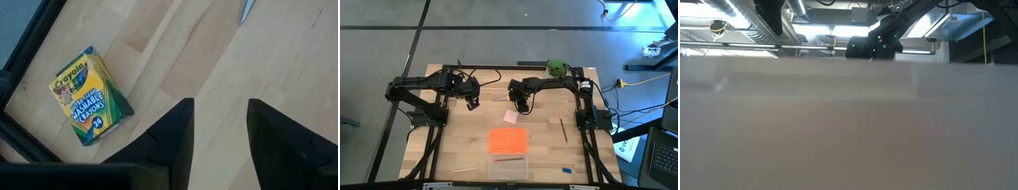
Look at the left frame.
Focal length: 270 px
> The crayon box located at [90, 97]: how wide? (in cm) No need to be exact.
7 cm
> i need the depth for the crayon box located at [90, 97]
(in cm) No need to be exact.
35 cm
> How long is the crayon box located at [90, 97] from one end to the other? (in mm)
107 mm
